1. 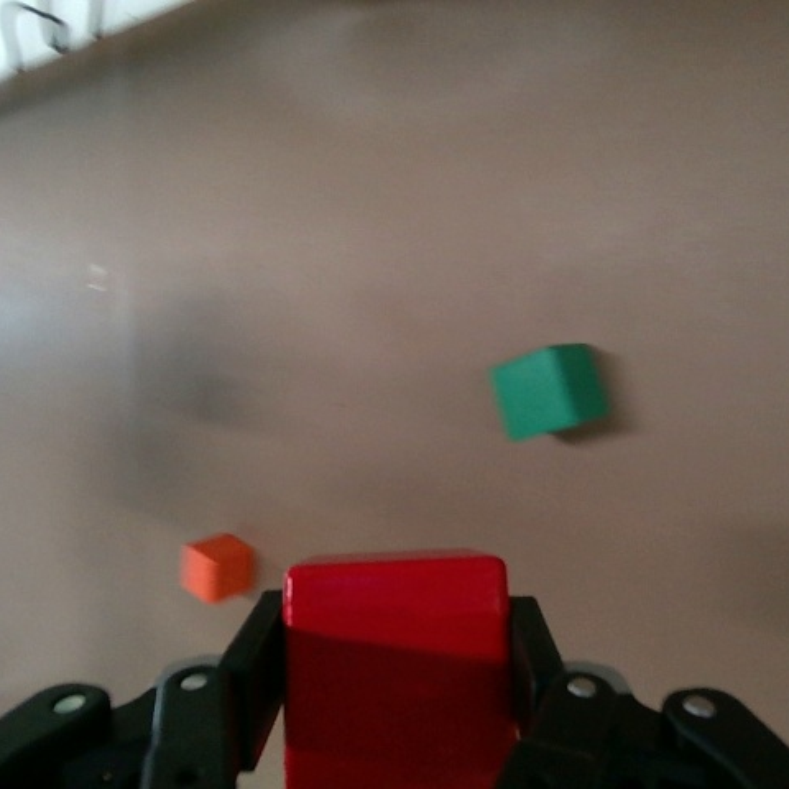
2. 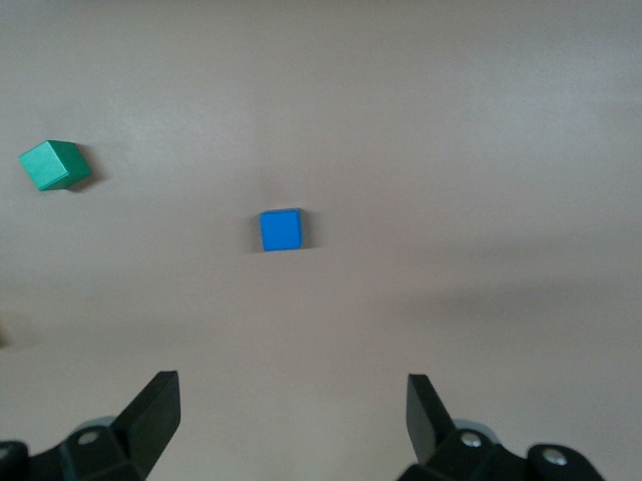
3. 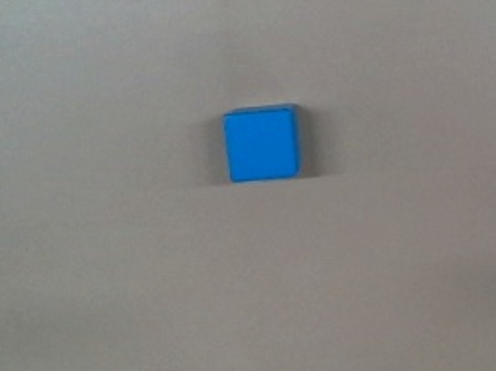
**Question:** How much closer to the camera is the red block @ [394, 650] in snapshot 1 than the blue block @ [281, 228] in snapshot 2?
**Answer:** 36.4 cm

